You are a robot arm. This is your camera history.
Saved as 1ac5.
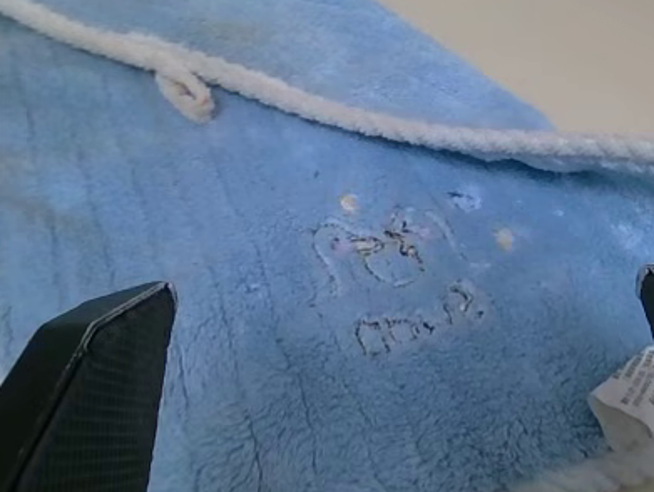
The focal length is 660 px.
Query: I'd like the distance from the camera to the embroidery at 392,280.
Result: 17.4 cm.
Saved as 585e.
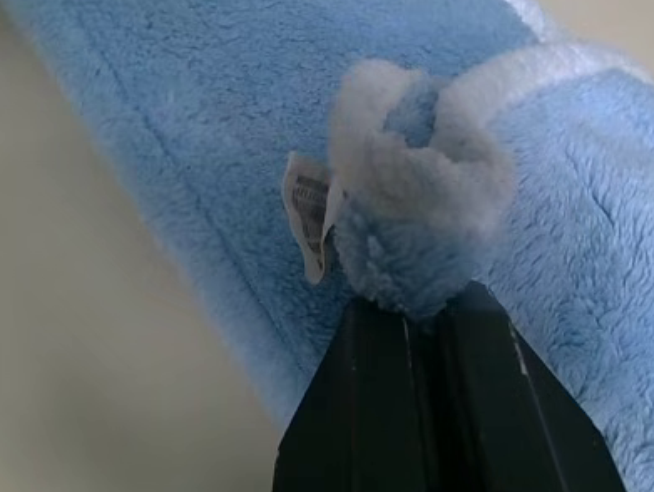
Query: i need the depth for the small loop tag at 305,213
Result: 9.6 cm.
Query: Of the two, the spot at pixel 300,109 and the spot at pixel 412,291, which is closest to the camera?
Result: The spot at pixel 412,291.
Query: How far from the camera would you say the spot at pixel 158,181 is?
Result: 11.3 cm.
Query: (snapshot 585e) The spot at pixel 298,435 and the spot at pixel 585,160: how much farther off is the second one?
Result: 4.6 cm.
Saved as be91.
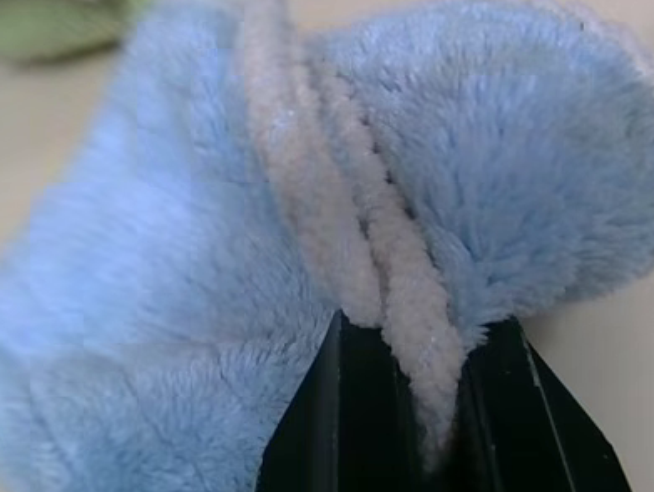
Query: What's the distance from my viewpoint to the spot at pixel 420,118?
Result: 8.4 cm.
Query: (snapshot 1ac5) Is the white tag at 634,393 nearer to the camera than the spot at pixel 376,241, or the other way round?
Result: The white tag at 634,393.
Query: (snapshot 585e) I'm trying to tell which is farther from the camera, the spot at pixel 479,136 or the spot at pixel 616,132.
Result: The spot at pixel 616,132.
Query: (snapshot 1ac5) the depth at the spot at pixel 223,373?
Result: 15.0 cm.
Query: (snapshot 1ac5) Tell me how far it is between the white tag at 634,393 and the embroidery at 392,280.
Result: 6.5 cm.
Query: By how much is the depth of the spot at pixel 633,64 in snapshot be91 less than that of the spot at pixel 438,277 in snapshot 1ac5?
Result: 9.0 cm.
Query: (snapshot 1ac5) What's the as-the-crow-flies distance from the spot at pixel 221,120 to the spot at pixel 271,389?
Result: 10.0 cm.
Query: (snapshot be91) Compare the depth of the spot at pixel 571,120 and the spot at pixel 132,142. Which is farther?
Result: The spot at pixel 132,142.
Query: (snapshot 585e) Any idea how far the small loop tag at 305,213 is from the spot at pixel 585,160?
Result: 5.0 cm.
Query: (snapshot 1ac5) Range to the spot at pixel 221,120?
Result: 21.3 cm.
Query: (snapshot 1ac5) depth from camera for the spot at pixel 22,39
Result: 22.9 cm.
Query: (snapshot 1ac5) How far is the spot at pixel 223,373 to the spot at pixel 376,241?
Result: 5.9 cm.
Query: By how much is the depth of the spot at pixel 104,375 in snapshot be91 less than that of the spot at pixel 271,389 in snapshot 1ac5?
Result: 4.3 cm.
